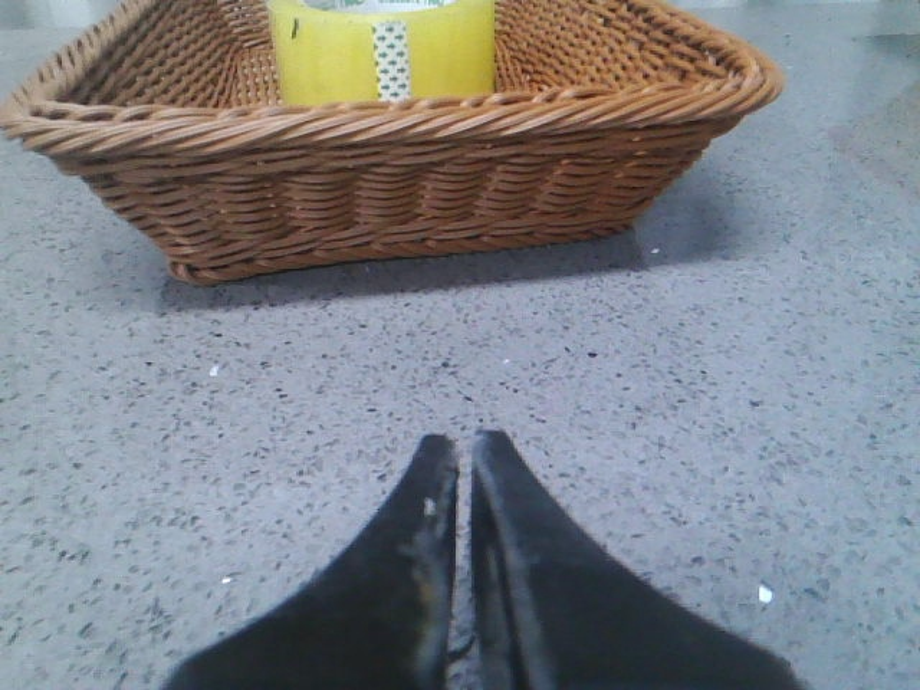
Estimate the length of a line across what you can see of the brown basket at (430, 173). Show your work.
Actual size ≈ 19.8 cm
Edge pixels: (19, 141), (710, 141)
Size in the image = 710 − 19 = 691 px
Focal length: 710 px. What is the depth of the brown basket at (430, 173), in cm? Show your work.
Distance = focal length × actual size ÷ size in the image = 710 × 19.8 ÷ 691 = 20.3 cm
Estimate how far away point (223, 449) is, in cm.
18.5
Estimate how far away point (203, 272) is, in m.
0.245
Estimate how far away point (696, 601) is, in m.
0.150
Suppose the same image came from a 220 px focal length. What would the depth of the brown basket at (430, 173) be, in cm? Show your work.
Distance = focal length × actual size ÷ size in the image = 220 × 19.8 ÷ 691 = 6.3 cm
